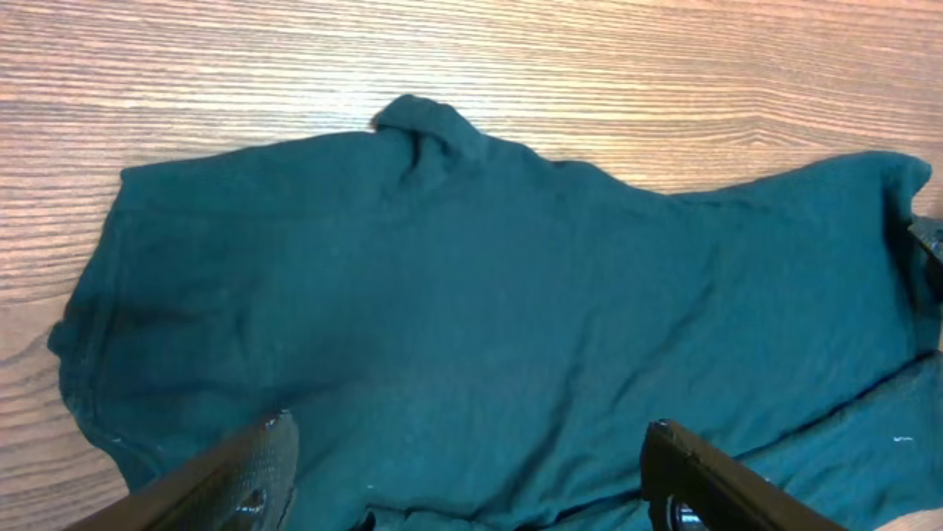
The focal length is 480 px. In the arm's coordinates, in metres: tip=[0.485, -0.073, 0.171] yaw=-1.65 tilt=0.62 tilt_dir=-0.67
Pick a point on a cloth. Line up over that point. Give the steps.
Cloth: pixel (407, 282)
Spot straight below the gripper: (350, 342)
Error right in the picture ≈ 0.031 m
Error up in the picture ≈ 0.033 m
Picture right, in the arm's axes = (cos(yaw), sin(yaw)) = (cos(-1.65), sin(-1.65)) = (-0.079, -0.997)
Picture up, in the arm's axes = (-sin(yaw), cos(yaw)) = (0.997, -0.079)
Move = error right × picture right + error up × picture up = 0.031 × (-0.079, -0.997) + 0.033 × (0.997, -0.079) = (0.030, -0.034) m
New position = tip + move = (0.485, -0.073) + (0.030, -0.034) = (0.515, -0.107) m
Length of the move = √(0.030² + (-0.034)²) = 0.045 m
Already lined up (within 0.02 m)? 0.045 ≥ 0.02, so no
